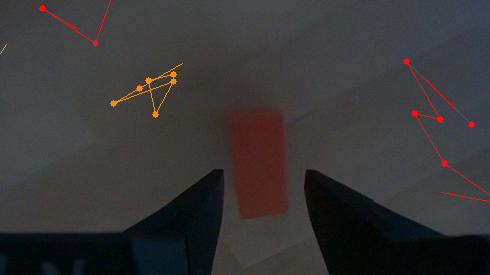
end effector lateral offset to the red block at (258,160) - left 0.3 centimeters
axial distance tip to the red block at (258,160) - 2.6 centimeters
